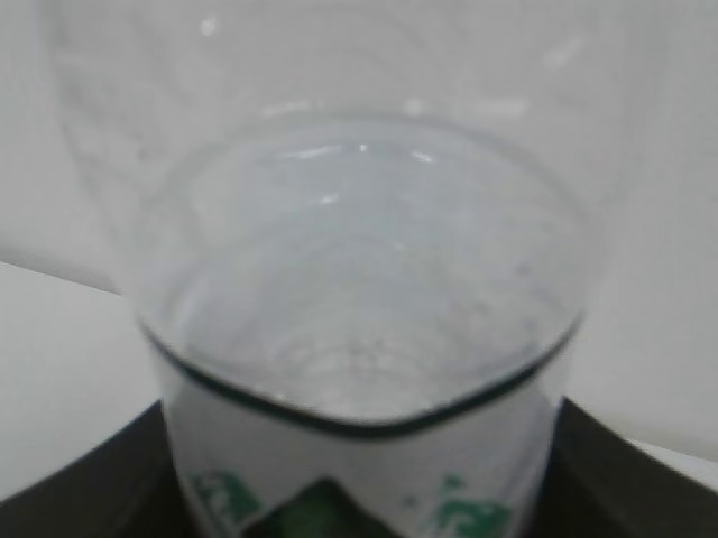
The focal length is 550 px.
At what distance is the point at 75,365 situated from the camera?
1.270 ft

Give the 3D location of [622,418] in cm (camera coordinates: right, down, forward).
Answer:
(18.0, 11.8, 38.4)

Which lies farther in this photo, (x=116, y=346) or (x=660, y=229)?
(x=116, y=346)

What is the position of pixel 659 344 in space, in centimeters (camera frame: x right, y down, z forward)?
(18.8, 6.1, 35.1)

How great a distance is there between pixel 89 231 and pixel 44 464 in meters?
0.20

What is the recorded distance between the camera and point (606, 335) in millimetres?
359

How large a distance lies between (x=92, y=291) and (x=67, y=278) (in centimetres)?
4.6

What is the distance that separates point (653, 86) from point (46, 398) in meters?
0.41

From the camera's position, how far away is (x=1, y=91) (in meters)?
0.41

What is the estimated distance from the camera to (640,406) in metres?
0.38

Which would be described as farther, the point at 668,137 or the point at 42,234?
the point at 42,234

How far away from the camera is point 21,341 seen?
1.322 feet

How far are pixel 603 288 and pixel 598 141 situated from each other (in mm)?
94

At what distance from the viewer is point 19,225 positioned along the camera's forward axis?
475mm

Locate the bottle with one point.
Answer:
(360, 302)

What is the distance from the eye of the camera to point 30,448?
32.9 centimetres

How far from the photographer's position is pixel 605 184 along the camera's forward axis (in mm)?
317
